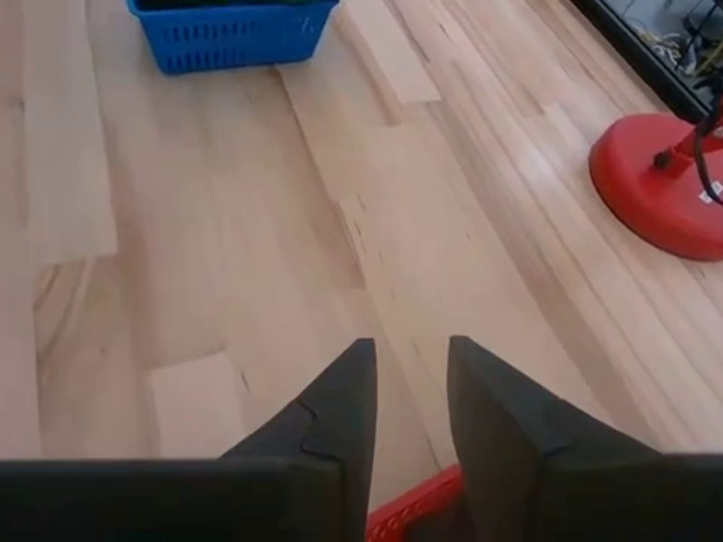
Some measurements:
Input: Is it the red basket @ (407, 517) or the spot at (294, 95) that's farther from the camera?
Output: The spot at (294, 95).
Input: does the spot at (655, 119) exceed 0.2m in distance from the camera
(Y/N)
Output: Y.
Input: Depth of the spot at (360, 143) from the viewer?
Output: Roughly 0.38m.
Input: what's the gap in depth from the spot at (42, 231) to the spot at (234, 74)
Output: Roughly 0.10m.
